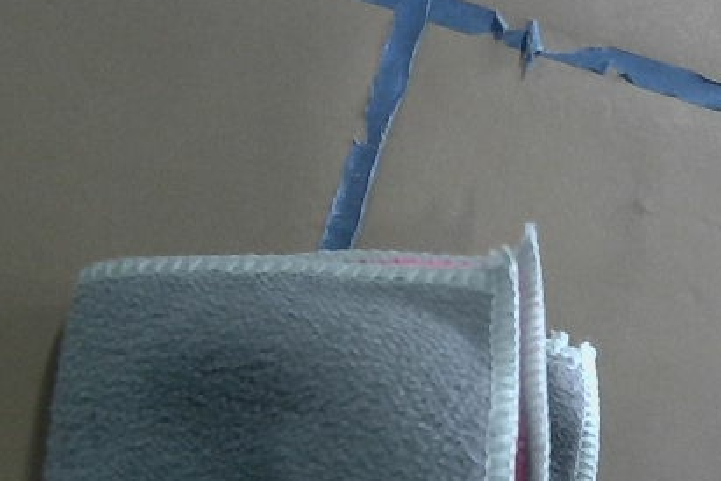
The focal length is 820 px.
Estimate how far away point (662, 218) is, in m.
0.240
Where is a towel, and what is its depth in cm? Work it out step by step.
Location: (285, 462)
Opposite edges: (46, 459), (565, 459)
Size in the image = 565 - 46 = 519 px
Real size ≈ 12.2 cm
Depth = focal length · real size / size in the image = 820 · 12.2 / 519 = 19.3 cm
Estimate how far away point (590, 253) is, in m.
0.235
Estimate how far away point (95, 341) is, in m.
0.196
